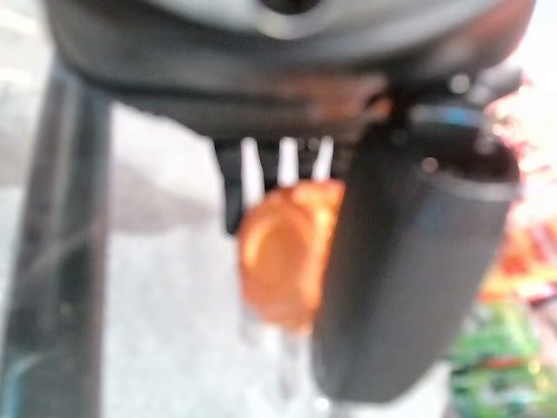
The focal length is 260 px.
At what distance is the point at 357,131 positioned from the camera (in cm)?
6.2

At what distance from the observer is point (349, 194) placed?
60mm

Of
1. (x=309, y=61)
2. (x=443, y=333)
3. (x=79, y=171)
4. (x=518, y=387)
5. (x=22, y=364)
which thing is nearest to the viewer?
(x=309, y=61)

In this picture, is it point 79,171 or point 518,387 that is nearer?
point 79,171

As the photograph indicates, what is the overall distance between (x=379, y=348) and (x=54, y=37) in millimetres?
88

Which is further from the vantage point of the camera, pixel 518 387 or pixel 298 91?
pixel 518 387

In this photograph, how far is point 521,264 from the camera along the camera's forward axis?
27.8cm

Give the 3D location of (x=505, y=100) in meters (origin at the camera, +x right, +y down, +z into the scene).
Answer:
(0.046, -0.025, 0.056)

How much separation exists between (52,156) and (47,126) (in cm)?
1.9

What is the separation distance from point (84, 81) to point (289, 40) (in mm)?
40

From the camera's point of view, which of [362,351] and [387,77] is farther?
[362,351]

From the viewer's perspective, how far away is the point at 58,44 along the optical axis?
0.043 meters

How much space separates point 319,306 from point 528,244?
1.033 ft

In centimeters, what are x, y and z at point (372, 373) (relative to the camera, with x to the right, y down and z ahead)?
(2.1, 4.0, 6.9)

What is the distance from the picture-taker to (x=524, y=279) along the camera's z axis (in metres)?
0.276

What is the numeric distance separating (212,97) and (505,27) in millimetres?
48

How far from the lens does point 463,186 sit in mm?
45

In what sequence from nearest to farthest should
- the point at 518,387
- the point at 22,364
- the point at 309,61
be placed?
the point at 309,61 → the point at 22,364 → the point at 518,387

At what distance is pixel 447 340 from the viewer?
0.206 ft

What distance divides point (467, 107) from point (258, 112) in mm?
40

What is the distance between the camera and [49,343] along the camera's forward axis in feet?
0.374

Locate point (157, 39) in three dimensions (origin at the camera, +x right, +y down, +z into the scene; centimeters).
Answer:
(-1.9, -2.6, 3.9)

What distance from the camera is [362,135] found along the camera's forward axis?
0.194ft
